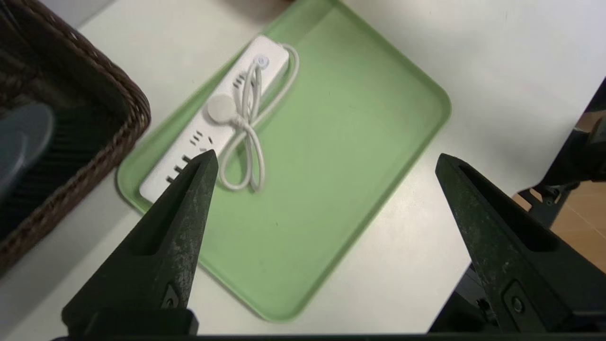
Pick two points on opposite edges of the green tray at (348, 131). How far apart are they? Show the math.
Physical span: about 38.9 cm
Opposite edges: (206, 270), (384, 39)
Apparent span = sqrt((384 - 206)^2 + (270 - 39)^2) = 292 px
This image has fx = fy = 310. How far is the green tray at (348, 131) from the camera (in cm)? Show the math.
Distance = focal length * physical span / apparent span = 310 * 38.9 / 292 = 41.3 cm
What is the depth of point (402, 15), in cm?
45.5
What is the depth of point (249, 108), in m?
0.358
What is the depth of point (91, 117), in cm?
35.3
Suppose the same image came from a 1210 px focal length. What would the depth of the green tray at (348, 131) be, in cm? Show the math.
Distance = focal length * physical span / apparent span = 1210 * 38.9 / 292 = 161.2 cm
